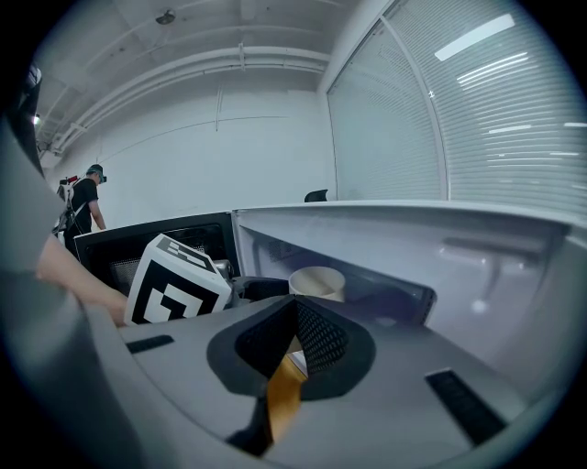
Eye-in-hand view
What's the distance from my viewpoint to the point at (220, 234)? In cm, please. 25.8 cm
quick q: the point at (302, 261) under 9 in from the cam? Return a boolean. false
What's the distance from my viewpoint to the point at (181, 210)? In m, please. 1.448 m
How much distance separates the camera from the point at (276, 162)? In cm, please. 162.1 cm
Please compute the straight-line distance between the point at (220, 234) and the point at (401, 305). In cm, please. 41.3 cm
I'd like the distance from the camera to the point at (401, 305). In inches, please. 9.4 in
